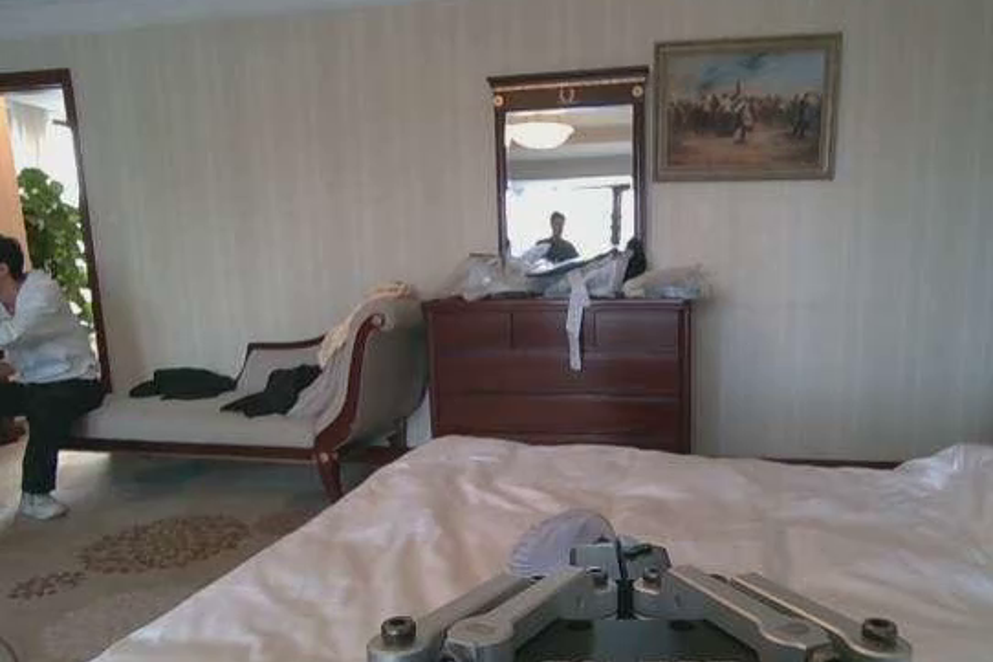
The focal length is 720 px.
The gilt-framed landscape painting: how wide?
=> 0.80 meters
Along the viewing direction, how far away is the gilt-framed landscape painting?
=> 3.23 meters
